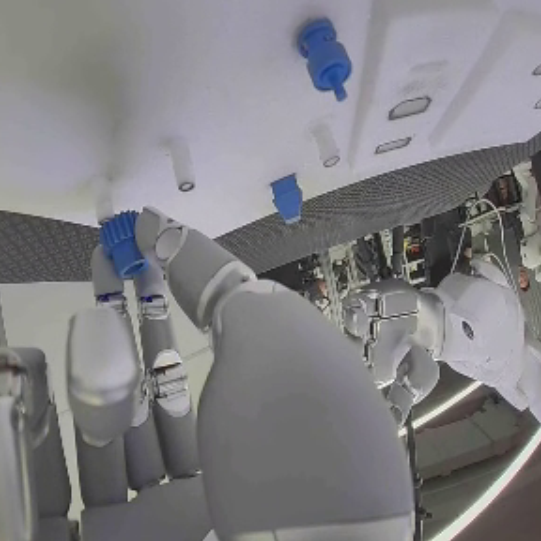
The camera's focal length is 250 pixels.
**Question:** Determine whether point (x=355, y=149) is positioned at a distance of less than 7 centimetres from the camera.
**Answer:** no

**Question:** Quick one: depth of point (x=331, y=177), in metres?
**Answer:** Close to 0.213 metres.

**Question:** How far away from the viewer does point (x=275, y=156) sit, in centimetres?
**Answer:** The depth is 15.6 centimetres.

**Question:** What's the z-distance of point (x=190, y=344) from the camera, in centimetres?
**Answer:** Its depth is about 115.5 centimetres.

